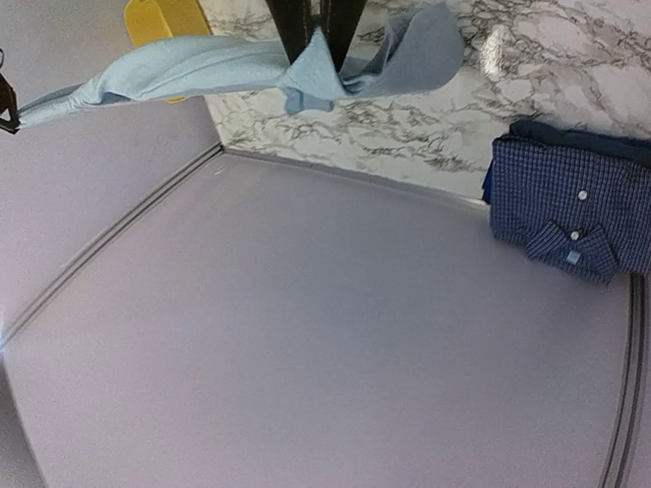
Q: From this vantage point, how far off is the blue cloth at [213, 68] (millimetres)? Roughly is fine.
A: It's 124 mm away.
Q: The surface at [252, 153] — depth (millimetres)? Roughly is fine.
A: It's about 990 mm away.
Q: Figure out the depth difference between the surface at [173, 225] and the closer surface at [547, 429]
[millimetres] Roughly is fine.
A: Just about 515 mm.
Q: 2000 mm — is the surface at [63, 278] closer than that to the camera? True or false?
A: true
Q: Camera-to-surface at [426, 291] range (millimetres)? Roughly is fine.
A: Approximately 560 mm.
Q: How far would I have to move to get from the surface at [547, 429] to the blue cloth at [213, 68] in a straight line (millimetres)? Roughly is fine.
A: My estimate is 533 mm.
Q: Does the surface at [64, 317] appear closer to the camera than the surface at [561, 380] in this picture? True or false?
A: false
